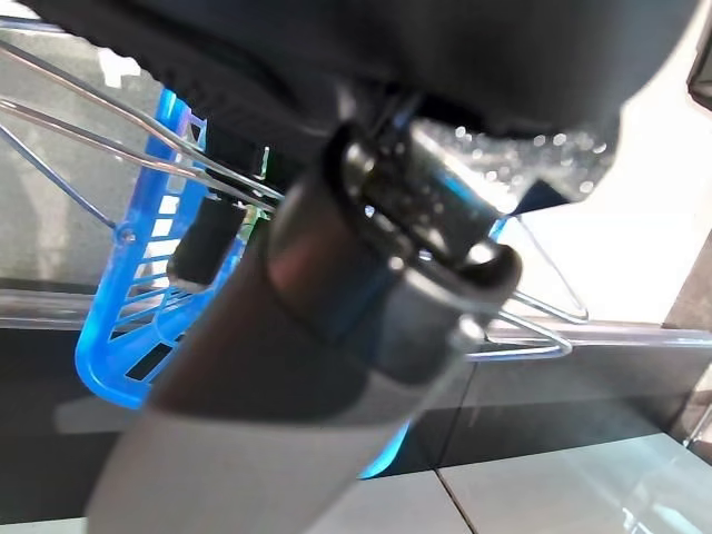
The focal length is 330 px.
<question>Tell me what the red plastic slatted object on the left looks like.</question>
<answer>The slatted plastic object on the left is bright blue, not red, and has rounded corners and open slots.</answer>
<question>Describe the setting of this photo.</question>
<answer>It is an indoor space with a pale tiled floor and a dark band along the base of the wall or fixture.</answer>
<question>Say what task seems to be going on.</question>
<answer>Possibly handling items at a basket</answer>
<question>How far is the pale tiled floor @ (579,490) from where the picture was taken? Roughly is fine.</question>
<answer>About 715 mm</answer>
